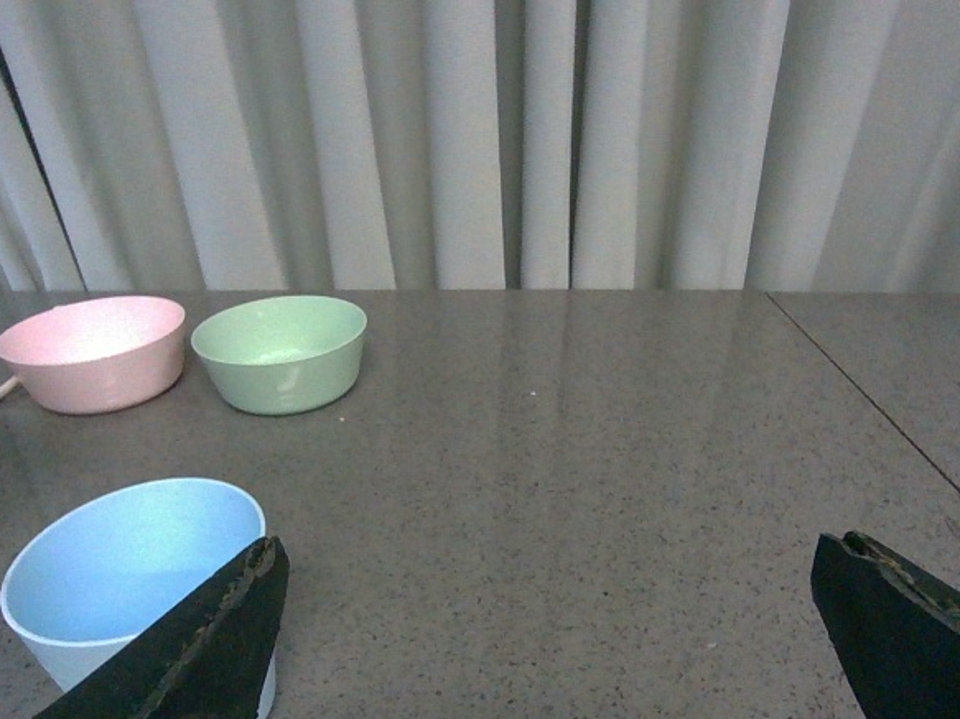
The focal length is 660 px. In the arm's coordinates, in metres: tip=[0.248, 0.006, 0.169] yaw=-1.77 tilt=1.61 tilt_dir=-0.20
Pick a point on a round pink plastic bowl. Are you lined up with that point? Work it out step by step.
Round pink plastic bowl: pixel (74, 369)
Going straight down, the gripper lands: below the picture
Offset right in the picture ≈ -0.262 m
Offset up in the picture ≈ 0.289 m
Picture right, in the arm's axes = (cos(yaw), sin(yaw)) = (cos(-1.77), sin(-1.77)) = (-0.198, -0.980)
Picture up, in the arm's axes = (-sin(yaw), cos(yaw)) = (0.980, -0.198)
Move = offset right × picture right + offset up × picture up = -0.262 × (-0.198, -0.980) + 0.289 × (0.980, -0.198) = (0.335, 0.200) m
Goal = tip + move = (0.248, 0.006) + (0.335, 0.200) = (0.583, 0.206) m
Distance to move = √(0.335² + 0.200²) = 0.390 m
Lined up (within 0.02 m)? 0.390 ≥ 0.02, so no
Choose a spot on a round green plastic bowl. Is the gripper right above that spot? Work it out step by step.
Round green plastic bowl: pixel (265, 341)
Going straight down, the gripper lands: below the picture
Offset right in the picture ≈ -0.173 m
Offset up in the picture ≈ 0.383 m
Picture right, in the arm's axes = (cos(yaw), sin(yaw)) = (cos(-1.77), sin(-1.77)) = (-0.198, -0.980)
Picture up, in the arm's axes = (-sin(yaw), cos(yaw)) = (0.980, -0.198)
Move = offset right × picture right + offset up × picture up = -0.173 × (-0.198, -0.980) + 0.383 × (0.980, -0.198) = (0.410, 0.094) m
Goal = tip + move = (0.248, 0.006) + (0.410, 0.094) = (0.658, 0.100) m
Distance to move = √(0.410² + 0.094²) = 0.421 m
Lined up (within 0.02 m)? 0.421 ≥ 0.02, so no
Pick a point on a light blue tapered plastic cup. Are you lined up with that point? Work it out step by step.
Light blue tapered plastic cup: pixel (122, 558)
Going straight down, the gripper lands: below the picture
Offset right in the picture ≈ -0.139 m
Offset up in the picture ≈ 0.103 m
Picture right, in the arm's axes = (cos(yaw), sin(yaw)) = (cos(-1.77), sin(-1.77)) = (-0.198, -0.980)
Picture up, in the arm's axes = (-sin(yaw), cos(yaw)) = (0.980, -0.198)
Move = offset right × picture right + offset up × picture up = -0.139 × (-0.198, -0.980) + 0.103 × (0.980, -0.198) = (0.128, 0.116) m
Goal = tip + move = (0.248, 0.006) + (0.128, 0.116) = (0.376, 0.122) m
Distance to move = √(0.128² + 0.116²) = 0.173 m
Lined up (within 0.02 m)? 0.173 ≥ 0.02, so no
